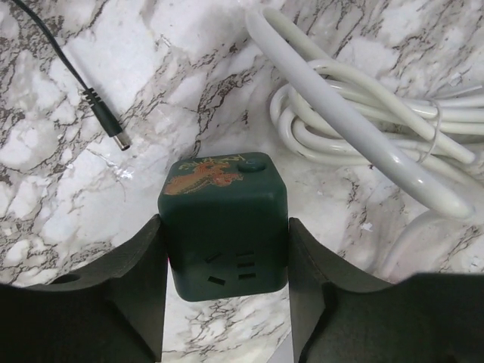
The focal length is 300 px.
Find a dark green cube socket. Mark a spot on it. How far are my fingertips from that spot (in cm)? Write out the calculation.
Where the fingertips would meet: pixel (231, 222), depth: about 14.9 cm
Dark green cube socket: pixel (222, 204), depth: about 12.1 cm
Ahead = object depth - fingertip depth = 12.1 - 14.9 = -2.8 cm
Right of the fingertips: about -0.2 cm
Down from the fingertips: about -1.1 cm
Total distance = sqrt(ahead^2 + right^2 + down^2) = sqrt((-2.8)^2 + (-0.2)^2 + (-1.1)^2) = 3.0 cm
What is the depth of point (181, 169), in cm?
15.0
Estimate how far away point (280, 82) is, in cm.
16.2
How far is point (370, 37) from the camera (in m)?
0.16
